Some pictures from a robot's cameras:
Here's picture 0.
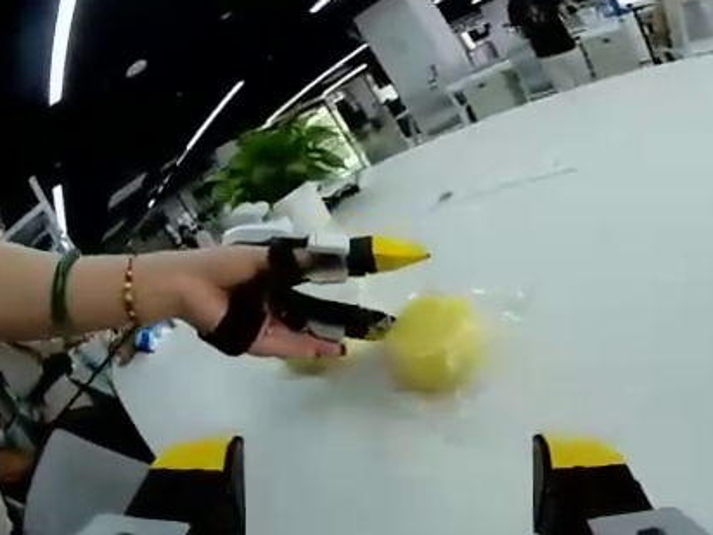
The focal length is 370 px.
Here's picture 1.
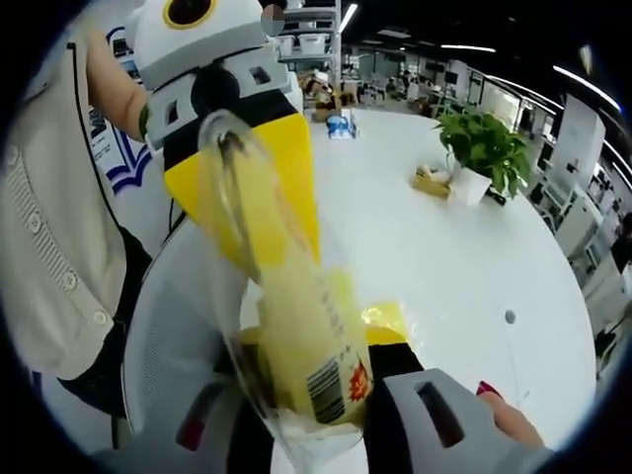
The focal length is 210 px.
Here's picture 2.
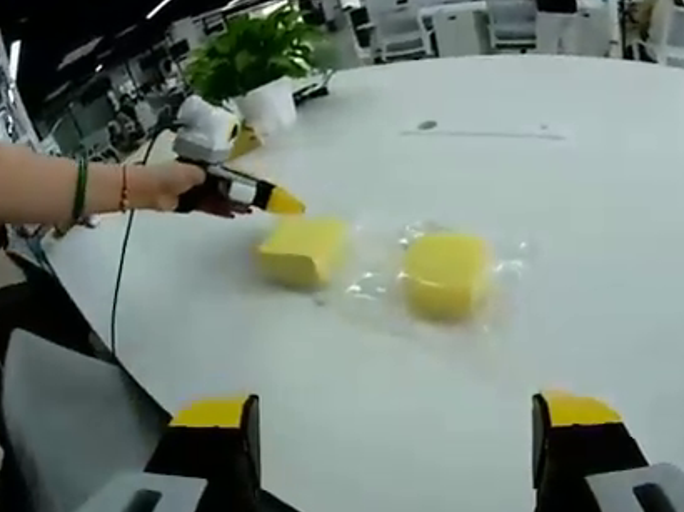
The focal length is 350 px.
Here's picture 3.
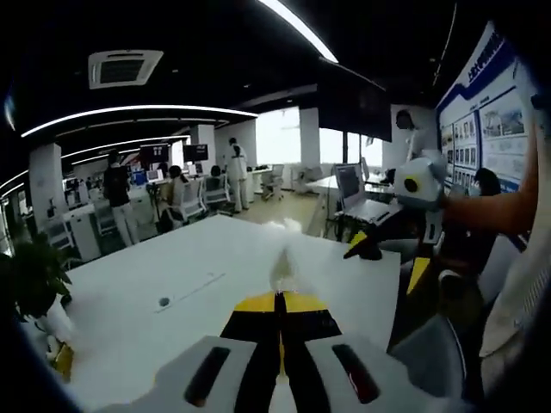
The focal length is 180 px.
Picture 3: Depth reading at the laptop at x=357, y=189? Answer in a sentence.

Looking through the camera, the laptop at x=357, y=189 is about 100.1 centimetres away.

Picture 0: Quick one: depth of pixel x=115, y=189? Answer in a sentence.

The scene depth at pixel x=115, y=189 is 506.3 centimetres.

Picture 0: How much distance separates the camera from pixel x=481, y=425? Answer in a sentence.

In camera coordinates, pixel x=481, y=425 has a depth of 21.7 centimetres.

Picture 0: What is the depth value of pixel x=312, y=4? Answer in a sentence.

Pixel x=312, y=4 has a depth from the camera of 378.7 centimetres.

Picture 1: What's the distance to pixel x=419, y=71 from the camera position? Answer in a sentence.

Measured from the camera, pixel x=419, y=71 is 393.6 centimetres away.

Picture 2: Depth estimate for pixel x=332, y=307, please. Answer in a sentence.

In camera coordinates, pixel x=332, y=307 has a depth of 35.5 centimetres.

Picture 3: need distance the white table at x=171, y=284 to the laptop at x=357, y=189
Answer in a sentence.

The distance from the white table at x=171, y=284 to the laptop at x=357, y=189 is 104.1 centimetres.

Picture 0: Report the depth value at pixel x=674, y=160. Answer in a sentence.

The range from the camera to pixel x=674, y=160 is 29.9 centimetres.

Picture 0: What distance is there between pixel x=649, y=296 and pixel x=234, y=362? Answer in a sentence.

The vector from pixel x=649, y=296 to pixel x=234, y=362 has a length of 56.9 centimetres.

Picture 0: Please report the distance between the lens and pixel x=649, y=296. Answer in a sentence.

The distance between the camera and pixel x=649, y=296 comes out to 20.3 centimetres.

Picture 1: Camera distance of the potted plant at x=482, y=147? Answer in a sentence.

The potted plant at x=482, y=147 sits 40.3 centimetres from the camera.

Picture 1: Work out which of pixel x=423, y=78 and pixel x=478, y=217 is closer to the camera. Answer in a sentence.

Looking at pixel x=423, y=78 and pixel x=478, y=217, what sits nearer the lens is pixel x=478, y=217.

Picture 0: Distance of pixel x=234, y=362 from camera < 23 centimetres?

No.

